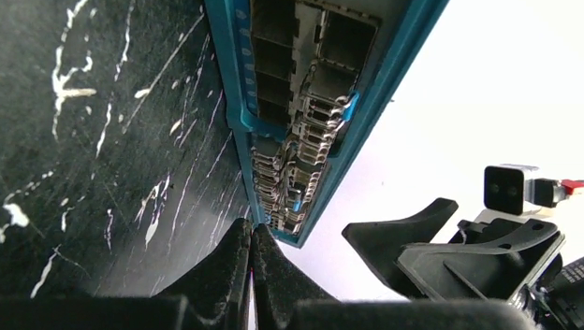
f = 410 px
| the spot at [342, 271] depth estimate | 78 cm |
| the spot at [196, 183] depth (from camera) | 13 cm |
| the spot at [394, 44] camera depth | 7 cm |
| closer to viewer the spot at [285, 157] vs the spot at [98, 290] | The spot at [98, 290] |
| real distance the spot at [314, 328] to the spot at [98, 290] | 7 cm |
